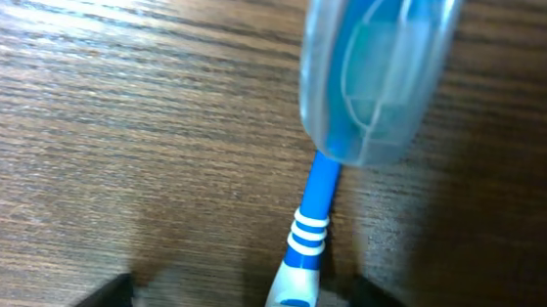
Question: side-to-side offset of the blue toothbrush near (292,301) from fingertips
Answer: right: 1.4 cm

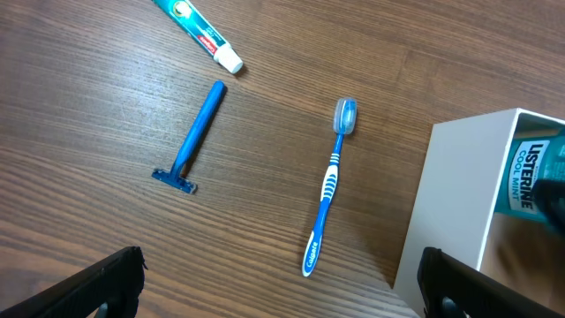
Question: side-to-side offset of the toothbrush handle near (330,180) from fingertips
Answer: right: 4.8 cm

